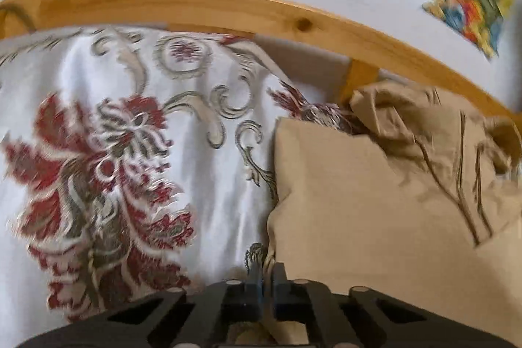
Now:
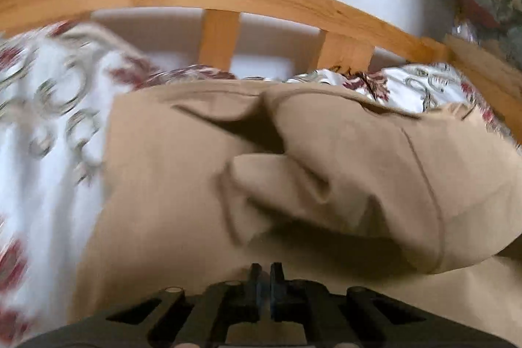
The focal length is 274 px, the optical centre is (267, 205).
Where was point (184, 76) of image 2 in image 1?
[330, 115]
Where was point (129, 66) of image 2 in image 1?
[287, 93]
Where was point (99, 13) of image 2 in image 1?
[261, 37]
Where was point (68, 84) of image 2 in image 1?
[239, 94]
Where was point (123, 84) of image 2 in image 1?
[282, 107]
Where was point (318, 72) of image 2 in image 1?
hidden
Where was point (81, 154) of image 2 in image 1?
[248, 158]
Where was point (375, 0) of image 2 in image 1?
[484, 73]
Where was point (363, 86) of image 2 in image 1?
hidden
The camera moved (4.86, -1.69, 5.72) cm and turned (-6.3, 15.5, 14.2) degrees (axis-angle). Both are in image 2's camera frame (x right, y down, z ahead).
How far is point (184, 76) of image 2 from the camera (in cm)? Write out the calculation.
In image 1: (330, 115)
Lens distortion: too large to triangulate
Depth by eye ≈ 27.9 cm
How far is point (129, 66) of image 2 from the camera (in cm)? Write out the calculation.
In image 1: (287, 93)
Lens distortion: too large to triangulate
Depth by eye ≈ 23.9 cm
